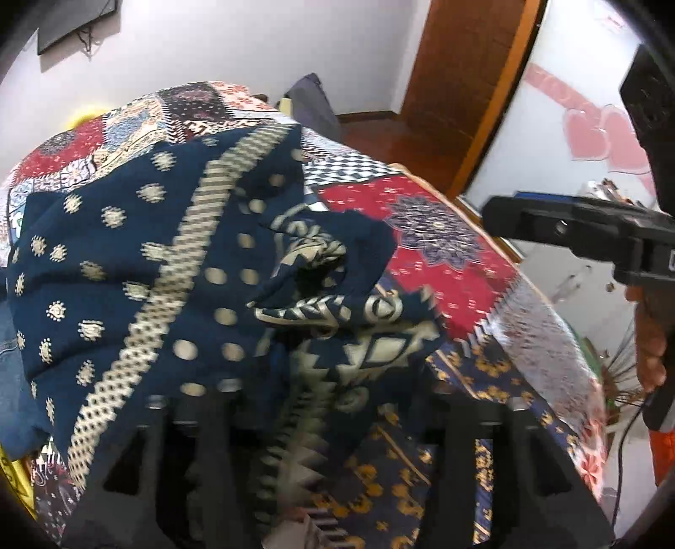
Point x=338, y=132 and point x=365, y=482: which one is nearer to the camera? point x=365, y=482
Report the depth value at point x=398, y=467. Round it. 5 inches
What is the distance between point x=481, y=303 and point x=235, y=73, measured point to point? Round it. 56 inches
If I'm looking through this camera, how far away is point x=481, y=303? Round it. 9 inches
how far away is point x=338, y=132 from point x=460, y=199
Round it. 30 inches
